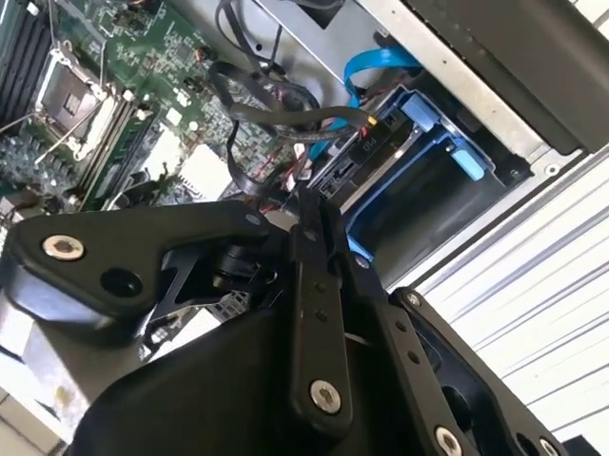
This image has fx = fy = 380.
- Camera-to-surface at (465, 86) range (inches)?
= 5.8
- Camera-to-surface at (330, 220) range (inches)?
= 5.6
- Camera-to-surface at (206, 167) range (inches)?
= 14.1
